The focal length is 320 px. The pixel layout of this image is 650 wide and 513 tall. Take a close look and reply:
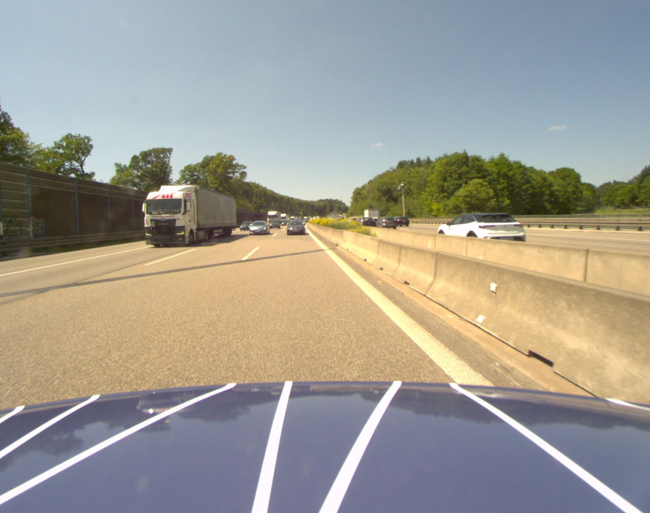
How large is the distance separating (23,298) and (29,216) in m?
14.3

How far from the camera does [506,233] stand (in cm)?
1086

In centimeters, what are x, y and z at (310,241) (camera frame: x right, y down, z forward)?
(-119, -110, 2306)

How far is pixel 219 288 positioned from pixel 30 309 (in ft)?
12.5

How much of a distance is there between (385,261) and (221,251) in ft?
35.1

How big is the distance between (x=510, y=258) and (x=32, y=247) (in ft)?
68.3

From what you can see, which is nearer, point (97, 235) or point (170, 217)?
point (170, 217)

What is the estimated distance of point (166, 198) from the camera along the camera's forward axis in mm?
18245

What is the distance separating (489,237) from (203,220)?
58.8 ft

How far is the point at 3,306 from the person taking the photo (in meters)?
6.24

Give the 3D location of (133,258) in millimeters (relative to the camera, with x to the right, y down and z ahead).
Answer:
(-9030, 110, 14194)

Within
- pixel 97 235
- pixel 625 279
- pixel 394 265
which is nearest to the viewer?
pixel 625 279

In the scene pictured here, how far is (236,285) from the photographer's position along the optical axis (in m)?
8.24

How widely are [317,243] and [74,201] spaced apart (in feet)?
56.0

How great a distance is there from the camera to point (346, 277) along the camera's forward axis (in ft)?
30.5

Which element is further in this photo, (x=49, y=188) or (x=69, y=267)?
(x=49, y=188)

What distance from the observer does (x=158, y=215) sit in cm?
1801

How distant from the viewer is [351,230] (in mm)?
23185

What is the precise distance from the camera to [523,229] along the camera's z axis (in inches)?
404

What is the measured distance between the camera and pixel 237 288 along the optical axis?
25.6 feet

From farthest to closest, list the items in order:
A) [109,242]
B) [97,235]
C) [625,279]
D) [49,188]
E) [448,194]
1. [448,194]
2. [109,242]
3. [97,235]
4. [49,188]
5. [625,279]

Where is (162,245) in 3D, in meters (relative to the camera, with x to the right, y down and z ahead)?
(-9.89, -0.68, 18.42)

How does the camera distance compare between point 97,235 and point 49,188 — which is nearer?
point 49,188
